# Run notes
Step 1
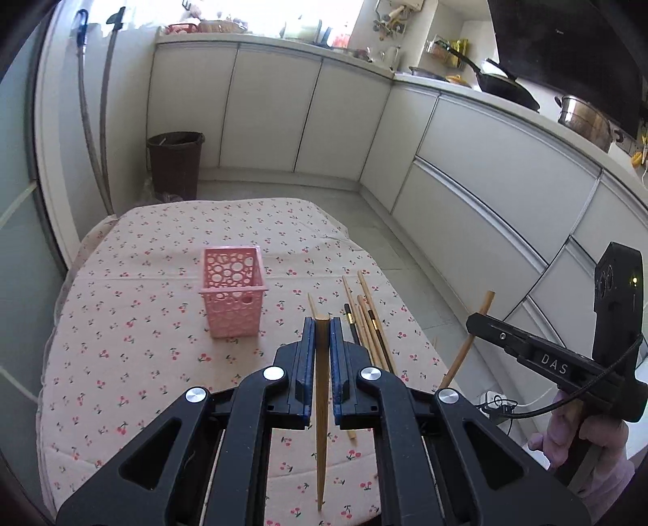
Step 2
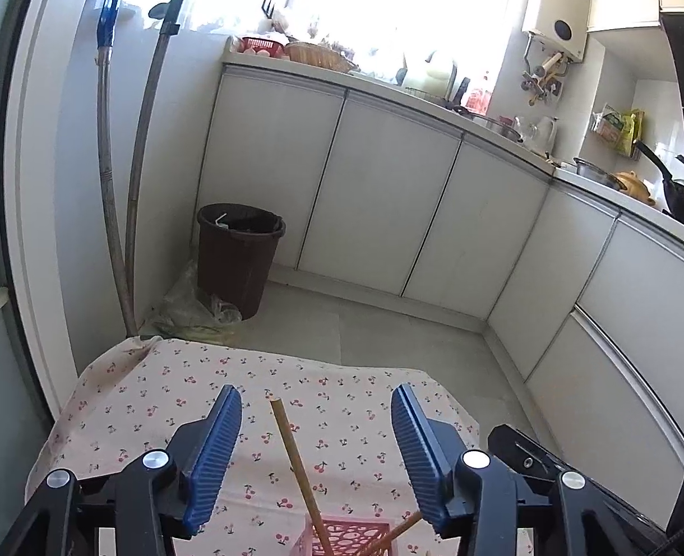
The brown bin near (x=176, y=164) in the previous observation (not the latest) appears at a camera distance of 79.9cm.
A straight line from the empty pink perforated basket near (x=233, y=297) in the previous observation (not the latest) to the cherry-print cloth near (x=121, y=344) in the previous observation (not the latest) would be 19.0cm long.
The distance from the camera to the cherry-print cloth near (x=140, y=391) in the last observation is 38.7cm.
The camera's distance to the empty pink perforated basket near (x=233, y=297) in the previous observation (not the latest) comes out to 26.2cm.
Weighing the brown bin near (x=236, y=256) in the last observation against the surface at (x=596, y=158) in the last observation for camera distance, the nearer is the brown bin near (x=236, y=256) in the last observation.
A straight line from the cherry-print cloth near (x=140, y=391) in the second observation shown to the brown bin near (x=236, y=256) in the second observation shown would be 55.5cm long.
